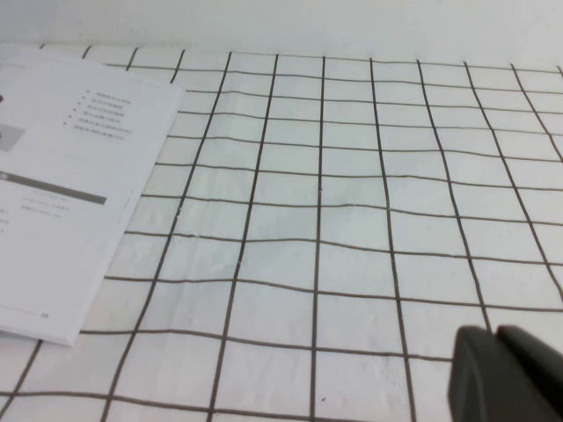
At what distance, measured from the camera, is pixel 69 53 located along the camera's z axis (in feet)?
1.82

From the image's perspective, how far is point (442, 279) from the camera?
1.133 ft

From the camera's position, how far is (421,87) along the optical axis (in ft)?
1.76

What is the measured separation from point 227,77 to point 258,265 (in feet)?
0.85

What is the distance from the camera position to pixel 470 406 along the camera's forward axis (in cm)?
10.5

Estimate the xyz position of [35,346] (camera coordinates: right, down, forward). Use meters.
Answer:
(-0.130, 0.066, 0.287)

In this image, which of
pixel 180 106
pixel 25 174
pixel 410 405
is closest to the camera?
pixel 410 405

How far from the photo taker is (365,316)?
318 millimetres

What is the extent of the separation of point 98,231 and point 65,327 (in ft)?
0.24

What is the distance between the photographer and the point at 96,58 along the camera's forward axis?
548mm

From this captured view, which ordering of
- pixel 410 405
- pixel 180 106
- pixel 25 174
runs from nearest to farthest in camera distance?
pixel 410 405 → pixel 25 174 → pixel 180 106

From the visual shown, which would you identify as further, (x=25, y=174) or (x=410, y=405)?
(x=25, y=174)

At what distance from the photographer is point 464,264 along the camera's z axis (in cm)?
35.7

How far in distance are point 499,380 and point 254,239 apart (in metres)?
0.27

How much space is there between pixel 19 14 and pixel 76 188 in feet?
0.96

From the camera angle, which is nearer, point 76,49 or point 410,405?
point 410,405

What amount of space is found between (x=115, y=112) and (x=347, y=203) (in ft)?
0.67

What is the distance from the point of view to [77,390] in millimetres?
270

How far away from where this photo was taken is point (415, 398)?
0.923 feet

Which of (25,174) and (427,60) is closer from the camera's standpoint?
(25,174)

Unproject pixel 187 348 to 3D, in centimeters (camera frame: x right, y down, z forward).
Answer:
(-5.0, 6.9, 29.2)

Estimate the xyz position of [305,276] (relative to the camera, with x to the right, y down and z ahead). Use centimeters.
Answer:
(1.6, 3.4, 33.8)

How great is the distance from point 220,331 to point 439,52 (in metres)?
0.42
